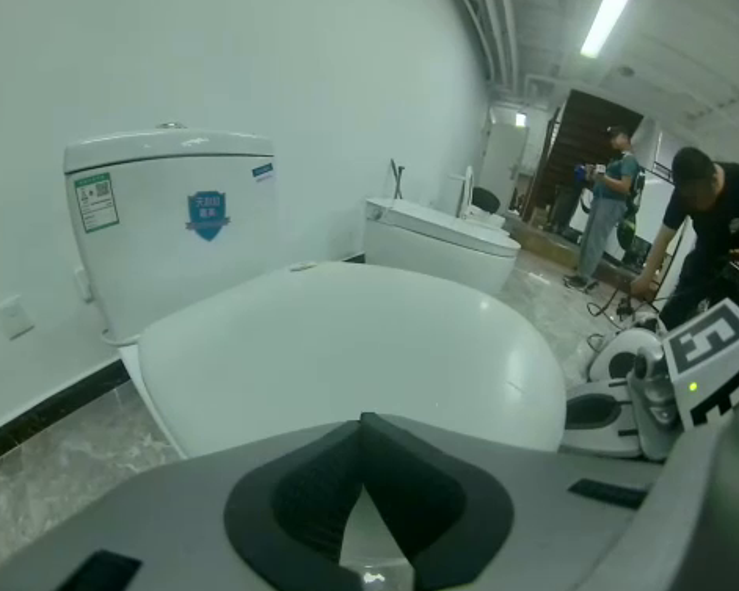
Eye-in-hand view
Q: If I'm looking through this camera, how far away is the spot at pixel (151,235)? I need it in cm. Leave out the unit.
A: 23.2
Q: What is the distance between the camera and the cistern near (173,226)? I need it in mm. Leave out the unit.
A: 254
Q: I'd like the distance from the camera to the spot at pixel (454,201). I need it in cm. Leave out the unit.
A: 169.2
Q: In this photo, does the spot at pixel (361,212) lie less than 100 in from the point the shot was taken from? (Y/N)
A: Y
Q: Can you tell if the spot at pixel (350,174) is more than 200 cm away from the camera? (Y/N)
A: N
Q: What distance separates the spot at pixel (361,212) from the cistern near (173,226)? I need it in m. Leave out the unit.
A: 1.223
